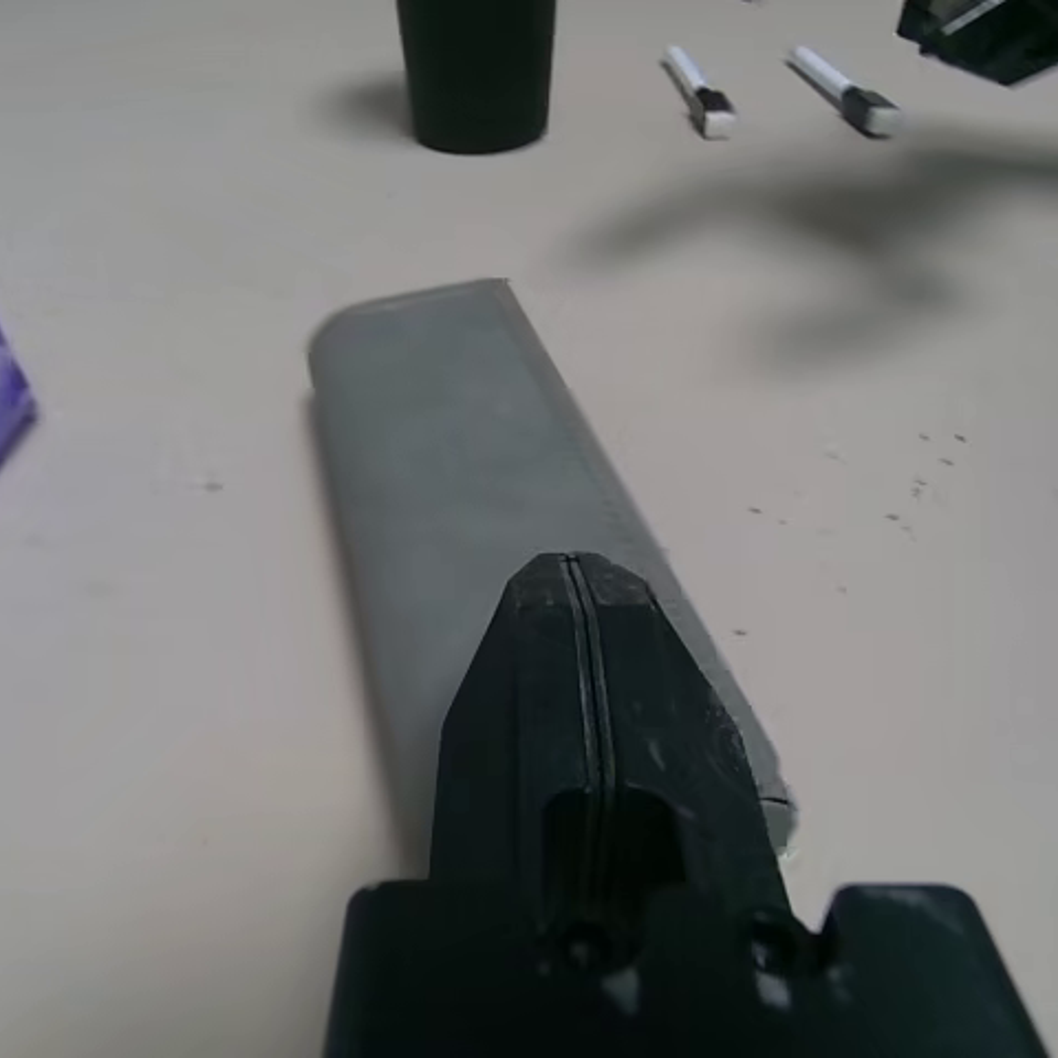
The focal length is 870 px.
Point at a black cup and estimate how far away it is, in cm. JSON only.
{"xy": [477, 56], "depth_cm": 34.1}
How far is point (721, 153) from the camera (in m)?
0.365
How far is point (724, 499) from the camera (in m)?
0.208
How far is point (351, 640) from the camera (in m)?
0.180
